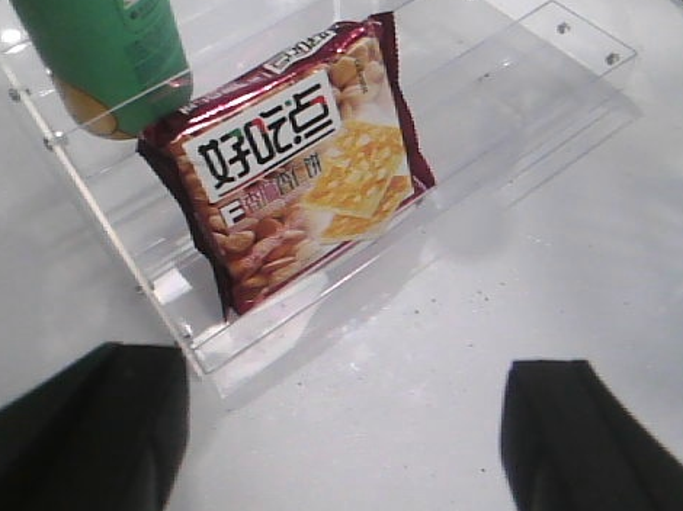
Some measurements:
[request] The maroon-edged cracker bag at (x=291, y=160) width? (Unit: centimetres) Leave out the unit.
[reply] 13.9
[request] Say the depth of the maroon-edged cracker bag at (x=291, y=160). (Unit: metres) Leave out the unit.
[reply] 0.361
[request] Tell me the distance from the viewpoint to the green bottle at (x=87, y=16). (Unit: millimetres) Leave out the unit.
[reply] 305
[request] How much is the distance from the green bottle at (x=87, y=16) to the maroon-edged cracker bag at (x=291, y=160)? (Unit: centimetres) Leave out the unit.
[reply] 11.3
